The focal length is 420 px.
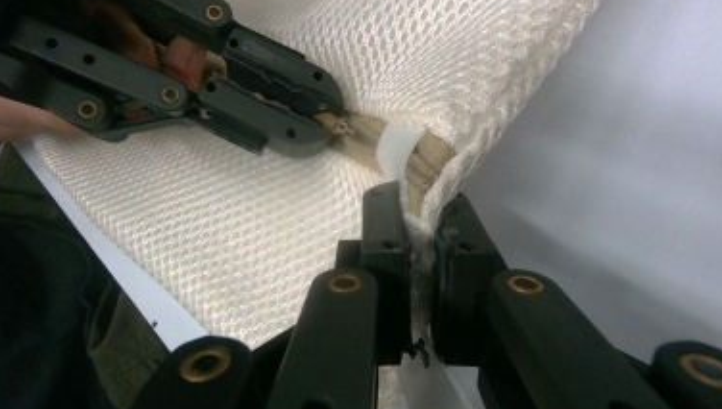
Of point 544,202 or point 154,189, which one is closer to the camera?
point 544,202

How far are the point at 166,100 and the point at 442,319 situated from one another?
0.096m

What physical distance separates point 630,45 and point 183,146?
17.0cm

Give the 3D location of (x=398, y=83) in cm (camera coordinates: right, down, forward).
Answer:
(1.2, -3.9, 13.5)

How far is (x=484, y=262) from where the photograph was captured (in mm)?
75

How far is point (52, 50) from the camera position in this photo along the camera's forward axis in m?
0.113

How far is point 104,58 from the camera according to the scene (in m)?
0.116

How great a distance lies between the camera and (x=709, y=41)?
12.0 cm

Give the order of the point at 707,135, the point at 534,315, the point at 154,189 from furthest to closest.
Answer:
the point at 154,189 → the point at 707,135 → the point at 534,315

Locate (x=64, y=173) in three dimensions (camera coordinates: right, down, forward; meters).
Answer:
(-0.133, -0.014, 0.189)

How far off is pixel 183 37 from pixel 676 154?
0.162 metres

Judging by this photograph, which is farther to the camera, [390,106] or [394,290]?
[390,106]

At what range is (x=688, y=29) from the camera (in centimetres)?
12.3

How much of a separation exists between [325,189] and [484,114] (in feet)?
0.212

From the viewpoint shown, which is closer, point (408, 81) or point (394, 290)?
point (394, 290)

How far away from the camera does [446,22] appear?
0.132 metres

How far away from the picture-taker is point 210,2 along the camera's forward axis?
127 millimetres

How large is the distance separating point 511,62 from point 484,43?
26 millimetres

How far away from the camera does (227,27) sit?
133mm

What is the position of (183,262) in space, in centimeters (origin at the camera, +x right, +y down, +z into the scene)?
(-6.5, 2.1, 15.3)

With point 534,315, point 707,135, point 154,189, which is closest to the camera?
point 534,315

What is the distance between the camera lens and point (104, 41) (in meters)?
0.143

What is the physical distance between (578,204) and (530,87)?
46 millimetres
